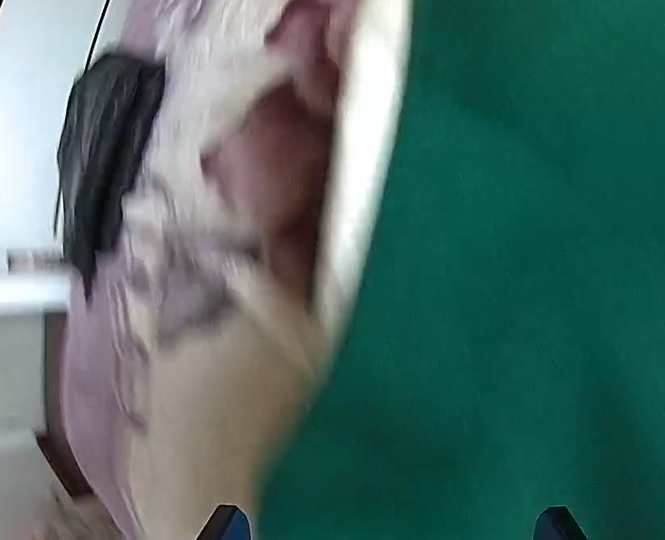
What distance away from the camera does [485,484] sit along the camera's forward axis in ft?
0.464

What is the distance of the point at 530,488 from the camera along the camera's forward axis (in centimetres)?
13.1

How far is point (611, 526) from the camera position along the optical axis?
0.109m

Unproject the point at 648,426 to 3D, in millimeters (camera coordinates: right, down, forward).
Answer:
(83, 37, 109)

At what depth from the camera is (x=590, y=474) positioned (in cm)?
11.8

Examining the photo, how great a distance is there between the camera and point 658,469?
0.104m

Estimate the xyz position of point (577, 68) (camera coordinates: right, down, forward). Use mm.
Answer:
(73, -68, 138)

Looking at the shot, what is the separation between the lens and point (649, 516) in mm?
102

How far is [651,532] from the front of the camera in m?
0.100

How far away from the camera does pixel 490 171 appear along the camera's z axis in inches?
6.29

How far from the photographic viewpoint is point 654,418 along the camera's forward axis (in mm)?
108
